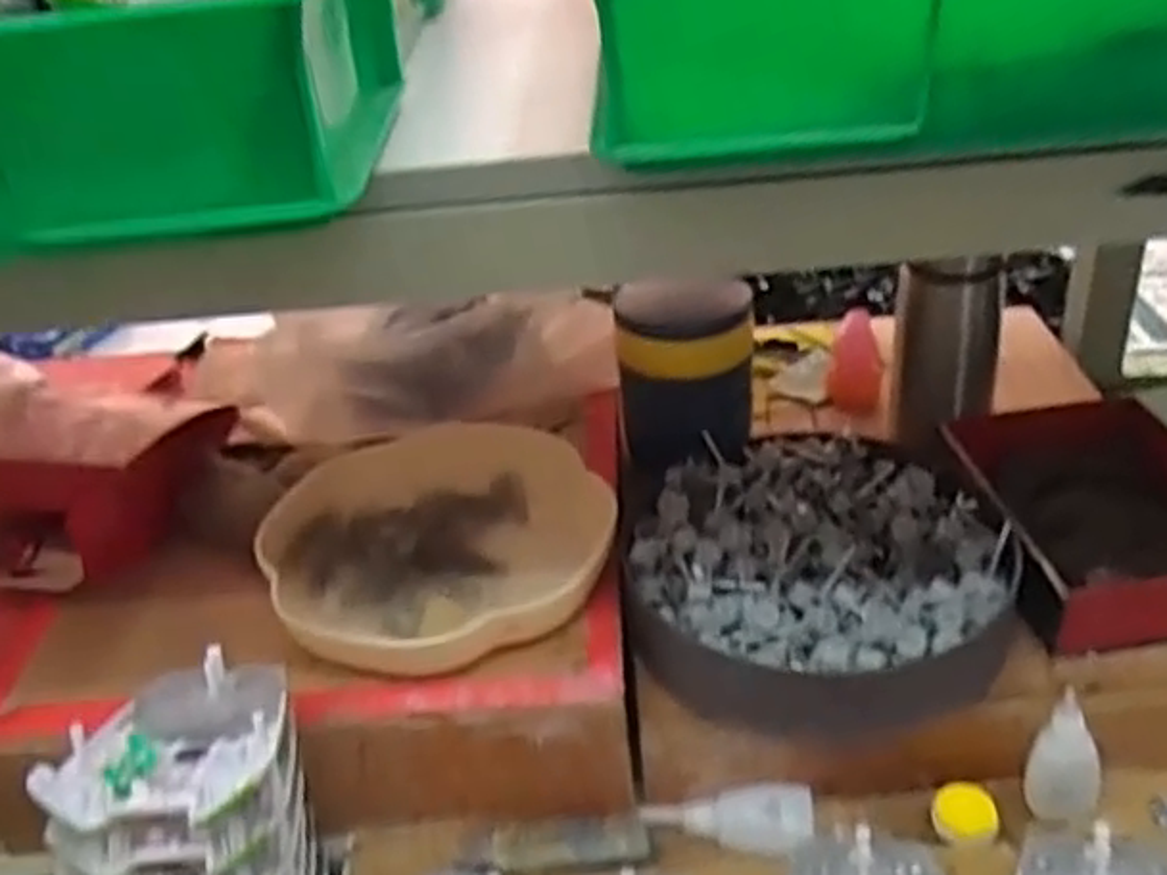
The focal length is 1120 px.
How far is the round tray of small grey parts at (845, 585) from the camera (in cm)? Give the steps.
Endpoints: (623, 579), (1019, 579)
Real span ~ 22.4 cm
Span in the image = 1019 - 623 = 396 px
Distance from the camera = focal length * real span / span in the image = 1120 * 22.4 / 396 = 63.4 cm
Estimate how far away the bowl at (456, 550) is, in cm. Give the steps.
Endpoints: (253, 539), (613, 539)
Real span ~ 21.0 cm
Span in the image = 613 - 253 = 360 px
Distance from the camera = focal length * real span / span in the image = 1120 * 21.0 / 360 = 65.3 cm
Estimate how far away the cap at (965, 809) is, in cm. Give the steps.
Endpoints: (929, 815), (999, 815)
Real span ~ 3.6 cm
Span in the image = 999 - 929 = 70 px
Distance from the camera = focal length * real span / span in the image = 1120 * 3.6 / 70 = 57.6 cm
